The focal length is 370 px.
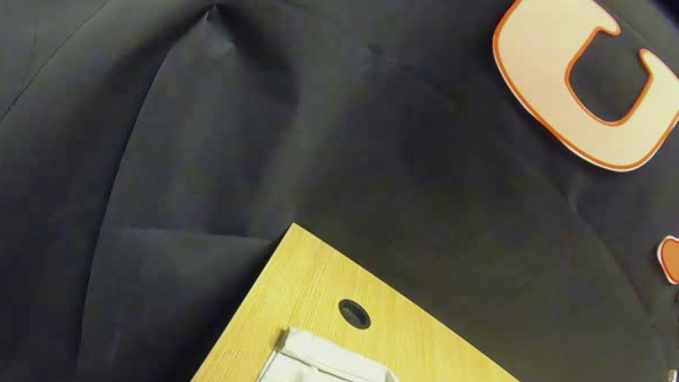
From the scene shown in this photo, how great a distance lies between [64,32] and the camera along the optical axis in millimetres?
219

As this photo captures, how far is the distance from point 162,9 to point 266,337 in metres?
0.399

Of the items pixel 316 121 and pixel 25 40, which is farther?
pixel 316 121

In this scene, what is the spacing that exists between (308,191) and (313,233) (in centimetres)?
8.9

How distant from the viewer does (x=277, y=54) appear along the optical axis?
40.3 centimetres

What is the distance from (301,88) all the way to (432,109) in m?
0.172

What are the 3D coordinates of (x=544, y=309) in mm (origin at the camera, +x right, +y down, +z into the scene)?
(365, 187, 528)

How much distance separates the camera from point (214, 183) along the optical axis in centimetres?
46.6

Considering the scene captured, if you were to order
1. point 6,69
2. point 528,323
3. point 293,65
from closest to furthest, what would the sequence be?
point 6,69
point 293,65
point 528,323

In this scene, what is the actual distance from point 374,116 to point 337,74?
0.263 feet

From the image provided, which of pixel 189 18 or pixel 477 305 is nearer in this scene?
pixel 189 18

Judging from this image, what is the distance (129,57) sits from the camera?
293mm

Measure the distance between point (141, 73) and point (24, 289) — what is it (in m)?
0.314

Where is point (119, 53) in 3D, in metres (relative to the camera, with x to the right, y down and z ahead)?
(-0.185, -0.162, 0.279)

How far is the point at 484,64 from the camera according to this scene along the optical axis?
438mm

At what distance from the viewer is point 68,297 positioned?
1.212 feet

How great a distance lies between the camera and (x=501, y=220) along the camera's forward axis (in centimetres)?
50.8

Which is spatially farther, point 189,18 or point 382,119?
point 382,119

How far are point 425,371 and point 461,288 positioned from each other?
166 mm

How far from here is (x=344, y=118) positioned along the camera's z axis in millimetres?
491

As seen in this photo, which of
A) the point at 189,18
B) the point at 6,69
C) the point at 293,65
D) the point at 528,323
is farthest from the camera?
the point at 528,323

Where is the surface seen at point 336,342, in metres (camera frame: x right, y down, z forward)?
(0.003, 0.205, 0.409)

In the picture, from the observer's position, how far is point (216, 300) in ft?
1.730
